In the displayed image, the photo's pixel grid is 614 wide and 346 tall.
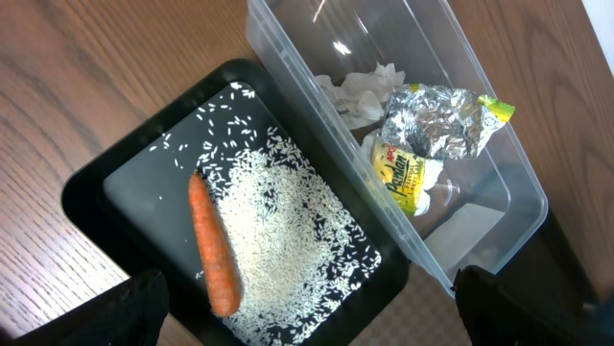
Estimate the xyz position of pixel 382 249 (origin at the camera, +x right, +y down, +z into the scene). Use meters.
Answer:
(0.081, 0.084, 0.344)

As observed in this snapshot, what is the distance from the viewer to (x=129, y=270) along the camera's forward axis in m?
0.255

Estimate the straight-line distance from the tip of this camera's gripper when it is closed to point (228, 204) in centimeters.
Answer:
21.3

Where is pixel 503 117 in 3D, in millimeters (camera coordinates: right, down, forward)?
(145, -42, 231)

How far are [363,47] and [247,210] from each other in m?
0.205

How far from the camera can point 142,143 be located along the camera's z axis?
0.267 meters

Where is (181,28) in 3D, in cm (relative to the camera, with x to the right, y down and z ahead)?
(-11.4, -13.0, 27.7)

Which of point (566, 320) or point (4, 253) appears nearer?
point (566, 320)

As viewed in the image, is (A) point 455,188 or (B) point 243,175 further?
(A) point 455,188

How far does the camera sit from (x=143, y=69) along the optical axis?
27.0 cm

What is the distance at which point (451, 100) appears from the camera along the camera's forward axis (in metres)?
0.262

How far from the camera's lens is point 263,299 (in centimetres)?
31.0

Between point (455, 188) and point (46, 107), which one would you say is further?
point (455, 188)

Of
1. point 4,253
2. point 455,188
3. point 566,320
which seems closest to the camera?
point 566,320

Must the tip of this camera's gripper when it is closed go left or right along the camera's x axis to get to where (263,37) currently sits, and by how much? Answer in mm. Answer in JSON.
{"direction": "left", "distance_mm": 34}

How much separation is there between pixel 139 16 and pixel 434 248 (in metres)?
0.363

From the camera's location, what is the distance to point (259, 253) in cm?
30.6

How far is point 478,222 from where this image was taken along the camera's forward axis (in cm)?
32.8

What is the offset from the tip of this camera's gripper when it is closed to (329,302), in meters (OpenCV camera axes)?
(0.023, 0.104, 0.237)

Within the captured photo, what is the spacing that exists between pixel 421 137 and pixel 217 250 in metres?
0.209

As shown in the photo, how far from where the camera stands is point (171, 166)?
27.8 cm

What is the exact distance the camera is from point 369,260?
13.54 inches

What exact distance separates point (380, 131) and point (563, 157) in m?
0.313

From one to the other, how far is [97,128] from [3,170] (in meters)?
0.075

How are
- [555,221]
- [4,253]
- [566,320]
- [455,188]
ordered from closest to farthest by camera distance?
[566,320] → [4,253] → [455,188] → [555,221]

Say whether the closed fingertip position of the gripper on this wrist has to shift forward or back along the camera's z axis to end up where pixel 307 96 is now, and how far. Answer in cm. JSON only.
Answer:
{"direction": "forward", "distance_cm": 14.0}

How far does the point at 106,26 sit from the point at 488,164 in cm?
37.3
